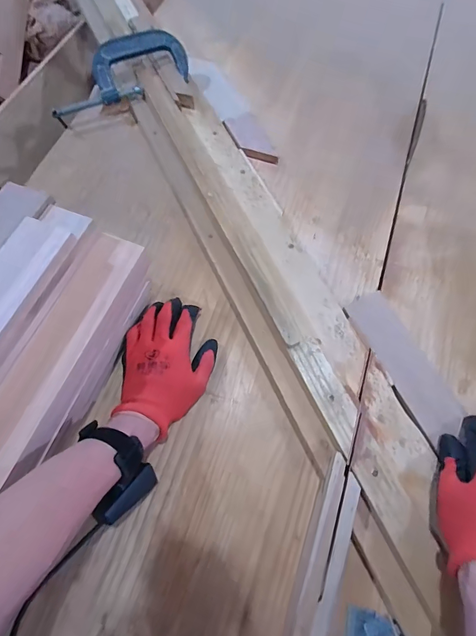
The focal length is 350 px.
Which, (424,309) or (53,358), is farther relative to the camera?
(424,309)

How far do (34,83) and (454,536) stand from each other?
1.252 m

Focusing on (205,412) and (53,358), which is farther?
(205,412)

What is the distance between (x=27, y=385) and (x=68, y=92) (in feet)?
3.248

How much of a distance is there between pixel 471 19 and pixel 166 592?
1232mm

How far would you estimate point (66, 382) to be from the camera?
14.66 inches

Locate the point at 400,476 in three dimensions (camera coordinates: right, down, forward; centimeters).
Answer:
(18.8, 18.2, 40.4)

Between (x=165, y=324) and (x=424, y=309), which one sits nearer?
(x=165, y=324)

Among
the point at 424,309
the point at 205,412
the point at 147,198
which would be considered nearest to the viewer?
the point at 205,412

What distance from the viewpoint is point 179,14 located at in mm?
804

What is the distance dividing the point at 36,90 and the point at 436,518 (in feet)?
4.034

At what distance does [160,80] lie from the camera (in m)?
0.647

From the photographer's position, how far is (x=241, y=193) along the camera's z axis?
1.848ft

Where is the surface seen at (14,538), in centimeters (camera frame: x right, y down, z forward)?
(-16.1, 15.8, 25.1)

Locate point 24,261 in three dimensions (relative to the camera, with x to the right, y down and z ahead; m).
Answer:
(-0.228, -0.061, 0.374)

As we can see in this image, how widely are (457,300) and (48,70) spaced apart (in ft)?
3.677

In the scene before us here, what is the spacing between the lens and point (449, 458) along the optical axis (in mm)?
395

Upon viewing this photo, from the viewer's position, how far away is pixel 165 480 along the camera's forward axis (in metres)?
0.425

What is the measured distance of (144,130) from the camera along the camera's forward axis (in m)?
0.644

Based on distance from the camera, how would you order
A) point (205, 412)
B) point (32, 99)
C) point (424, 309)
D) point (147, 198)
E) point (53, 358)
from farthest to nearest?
point (32, 99) → point (147, 198) → point (424, 309) → point (205, 412) → point (53, 358)

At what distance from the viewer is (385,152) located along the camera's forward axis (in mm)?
628

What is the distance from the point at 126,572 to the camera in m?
0.389

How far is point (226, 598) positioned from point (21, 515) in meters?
0.244
